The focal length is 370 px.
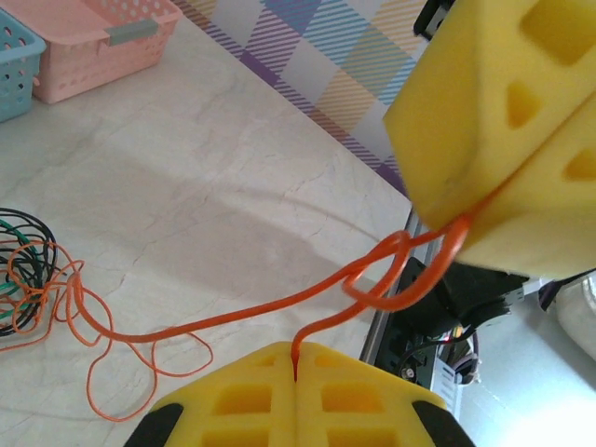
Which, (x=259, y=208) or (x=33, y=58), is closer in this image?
(x=33, y=58)

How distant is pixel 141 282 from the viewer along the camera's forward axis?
0.327 m

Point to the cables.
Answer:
(28, 275)

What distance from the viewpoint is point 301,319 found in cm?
38.9

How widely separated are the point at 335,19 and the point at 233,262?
47.1 cm

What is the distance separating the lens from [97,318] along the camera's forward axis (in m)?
0.293

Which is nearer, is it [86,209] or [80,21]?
[86,209]

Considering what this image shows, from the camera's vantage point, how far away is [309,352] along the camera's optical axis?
0.273 feet

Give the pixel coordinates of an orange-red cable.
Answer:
(233, 315)

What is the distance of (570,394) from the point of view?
21.68 inches

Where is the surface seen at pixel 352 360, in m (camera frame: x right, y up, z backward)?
(0.013, -0.030, -0.079)

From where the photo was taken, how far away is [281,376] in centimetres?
7.2

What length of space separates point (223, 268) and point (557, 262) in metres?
0.341

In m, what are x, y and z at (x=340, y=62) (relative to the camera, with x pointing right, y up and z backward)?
(0.085, 0.290, -0.651)

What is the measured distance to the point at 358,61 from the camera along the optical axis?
0.638 m

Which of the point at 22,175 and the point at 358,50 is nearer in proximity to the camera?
the point at 22,175

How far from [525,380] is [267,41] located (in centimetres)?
70.3

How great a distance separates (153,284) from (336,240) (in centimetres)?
24.8

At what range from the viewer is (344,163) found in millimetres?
615
